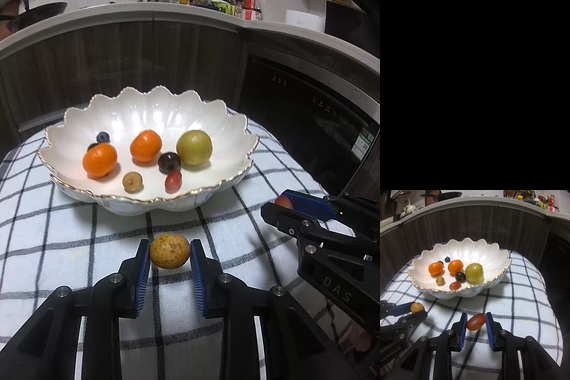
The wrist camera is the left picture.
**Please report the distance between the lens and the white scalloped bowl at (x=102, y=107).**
10.9 in.

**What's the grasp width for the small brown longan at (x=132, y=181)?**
0.9 in.

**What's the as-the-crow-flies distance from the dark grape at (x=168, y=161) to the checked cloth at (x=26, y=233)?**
8.0 in.

